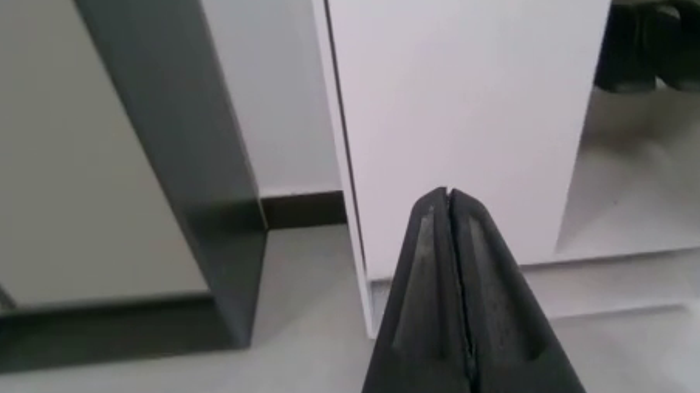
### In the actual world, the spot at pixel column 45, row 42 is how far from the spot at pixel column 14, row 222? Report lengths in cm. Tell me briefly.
About 22.2 centimeters apart.

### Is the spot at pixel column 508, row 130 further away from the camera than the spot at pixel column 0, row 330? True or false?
false

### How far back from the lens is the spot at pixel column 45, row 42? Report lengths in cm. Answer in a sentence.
I'd say 44.7 centimeters.

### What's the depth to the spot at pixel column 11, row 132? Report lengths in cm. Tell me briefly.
Somewhere near 50.2 centimeters.

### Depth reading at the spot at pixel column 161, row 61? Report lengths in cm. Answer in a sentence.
It's about 55.3 centimeters away.

